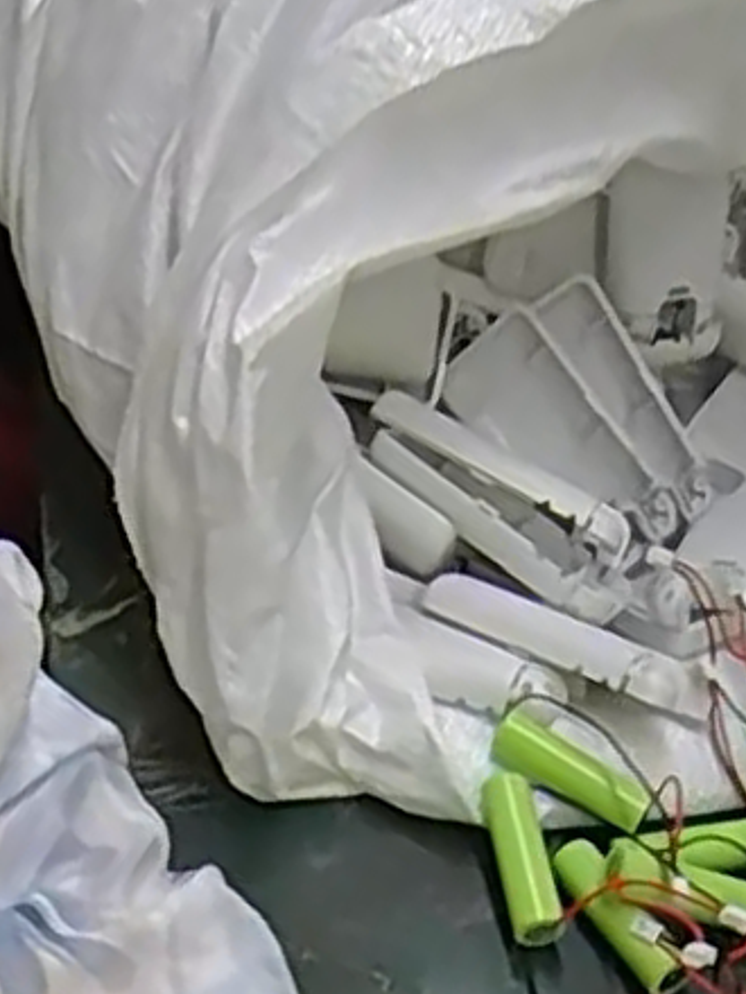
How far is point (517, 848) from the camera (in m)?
0.390
